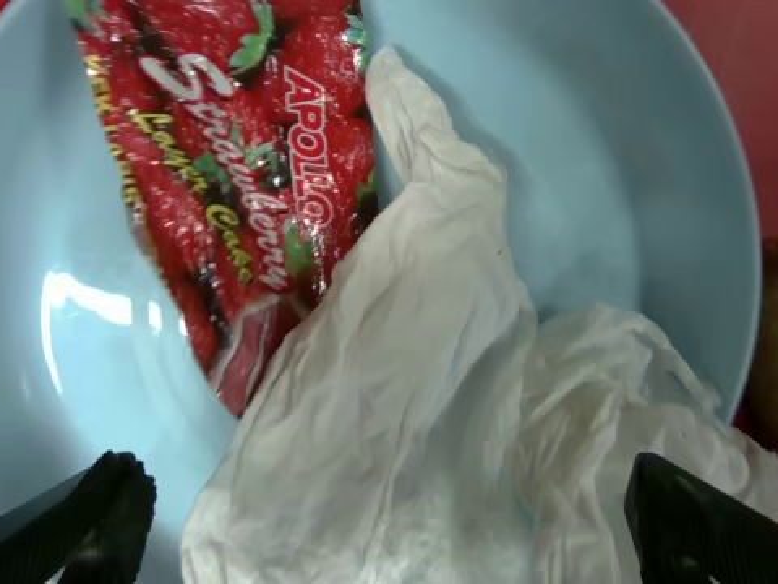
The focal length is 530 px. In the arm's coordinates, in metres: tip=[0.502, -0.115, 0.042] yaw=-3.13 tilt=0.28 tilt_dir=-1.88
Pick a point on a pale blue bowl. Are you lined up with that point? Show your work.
Pale blue bowl: at (59, 375)
Going straight down, the gripper lands at: (379, 444)
Offset right in the image ≈ -0.077 m
Offset up in the image ≈ 0.006 m
Image right, in the arm's axes = (cos(yaw), sin(yaw)) = (cos(-3.13), sin(-3.13)) = (-1.000, -0.012)
Image up, in the arm's axes = (-sin(yaw), cos(yaw)) = (0.012, -1.000)
Move = offset right * image right + offset up * image up = -0.077 * (-1.000, -0.012) + 0.006 * (0.012, -1.000) = (0.077, -0.005) m
New position = tip + move = (0.502, -0.115) + (0.077, -0.005) = (0.579, -0.120) m
Length of the move = sqrt(0.077^2 + (-0.005)^2) = 0.077 m
Lined up (within 0.02 m)? 0.077 >= 0.02, so no
